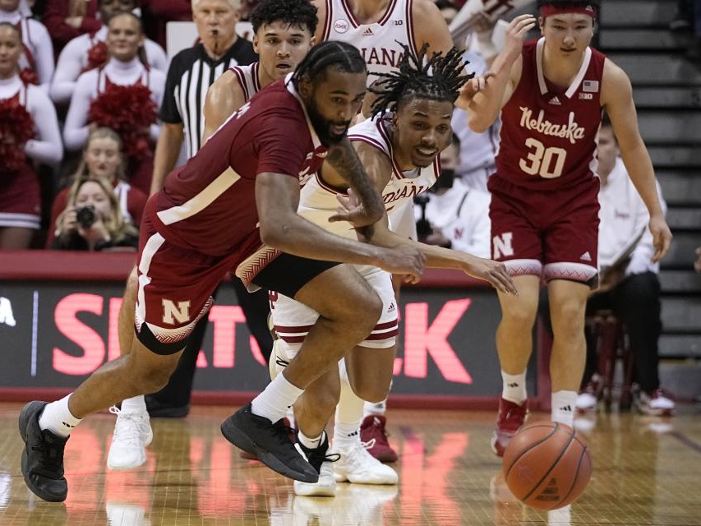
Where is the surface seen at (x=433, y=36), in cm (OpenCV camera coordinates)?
(40, -109, 1173)

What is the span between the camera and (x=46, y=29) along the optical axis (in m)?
19.0

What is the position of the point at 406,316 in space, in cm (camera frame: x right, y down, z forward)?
(36, 35, 1588)

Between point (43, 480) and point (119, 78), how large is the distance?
29.1 ft

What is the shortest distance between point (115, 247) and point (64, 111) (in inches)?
122

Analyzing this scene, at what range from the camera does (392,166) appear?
380 inches

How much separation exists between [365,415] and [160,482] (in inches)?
76.1

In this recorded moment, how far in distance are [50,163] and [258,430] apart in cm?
897

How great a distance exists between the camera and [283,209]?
7.86m

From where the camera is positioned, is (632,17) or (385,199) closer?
(385,199)

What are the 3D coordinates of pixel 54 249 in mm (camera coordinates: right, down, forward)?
(-1954, -90, 16089)

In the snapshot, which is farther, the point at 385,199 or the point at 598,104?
the point at 598,104

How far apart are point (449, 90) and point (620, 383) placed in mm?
9544

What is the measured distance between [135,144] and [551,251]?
6184 mm

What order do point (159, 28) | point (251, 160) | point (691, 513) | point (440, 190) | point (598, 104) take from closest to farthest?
point (251, 160), point (691, 513), point (598, 104), point (440, 190), point (159, 28)

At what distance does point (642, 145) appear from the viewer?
11758 mm

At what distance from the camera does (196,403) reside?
621 inches

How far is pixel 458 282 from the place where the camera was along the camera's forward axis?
15.8m

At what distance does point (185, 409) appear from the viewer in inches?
585

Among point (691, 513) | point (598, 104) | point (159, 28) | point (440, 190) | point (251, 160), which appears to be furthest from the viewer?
point (159, 28)

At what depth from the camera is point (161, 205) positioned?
9.04 m

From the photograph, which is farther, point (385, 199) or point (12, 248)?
point (12, 248)

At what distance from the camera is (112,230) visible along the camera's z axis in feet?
52.4
